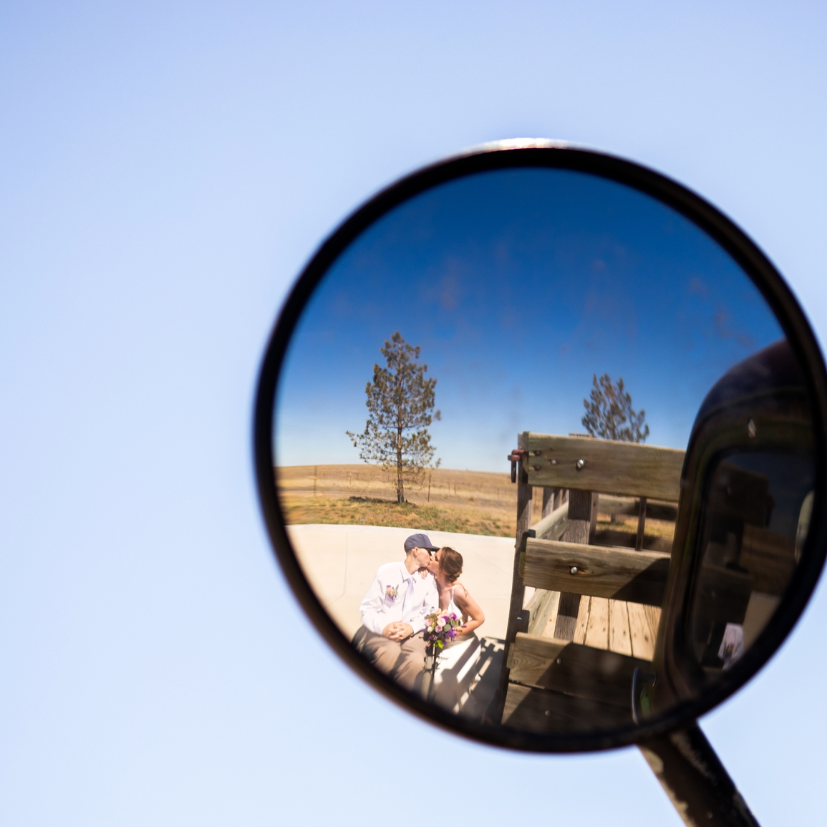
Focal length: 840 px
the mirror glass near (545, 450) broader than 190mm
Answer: no
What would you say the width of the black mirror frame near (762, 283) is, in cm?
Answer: 11.7
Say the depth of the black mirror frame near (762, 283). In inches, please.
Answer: 6.3
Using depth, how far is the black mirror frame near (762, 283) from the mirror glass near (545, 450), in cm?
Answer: 7.0
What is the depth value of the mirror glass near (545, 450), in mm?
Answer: 211
